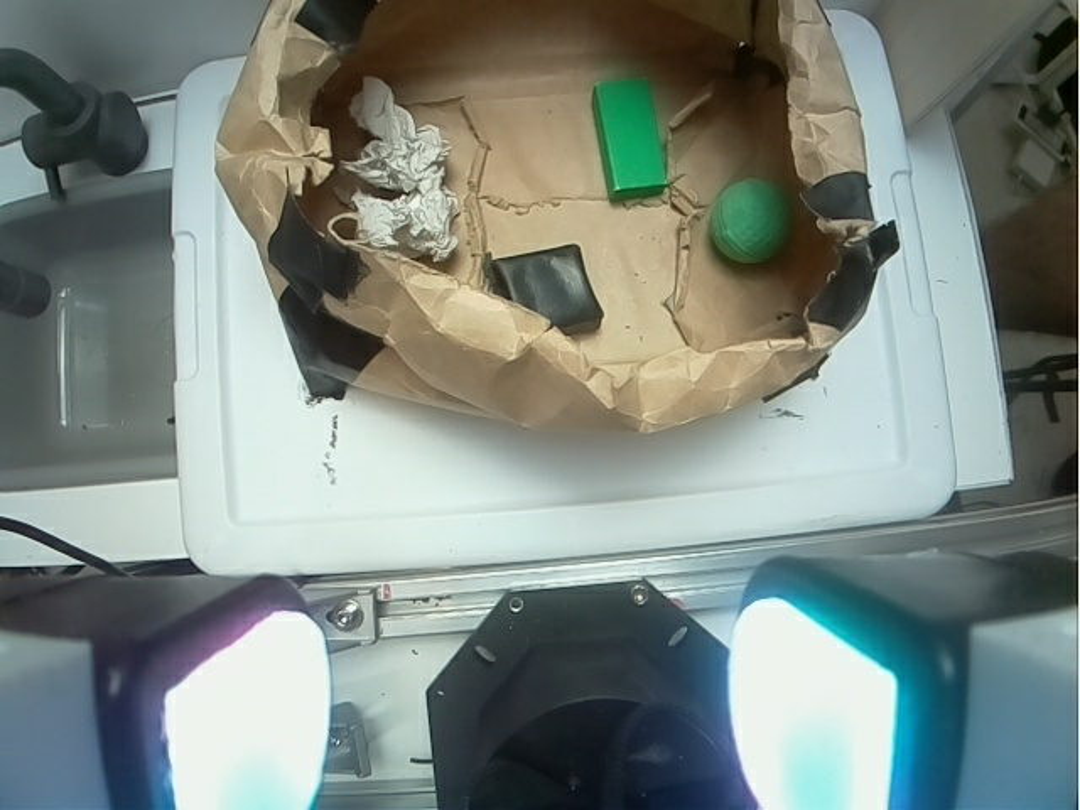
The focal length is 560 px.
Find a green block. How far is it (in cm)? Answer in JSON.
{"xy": [628, 137], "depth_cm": 28.6}
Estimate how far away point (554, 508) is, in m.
0.284
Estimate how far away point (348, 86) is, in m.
0.287
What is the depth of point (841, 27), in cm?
29.5
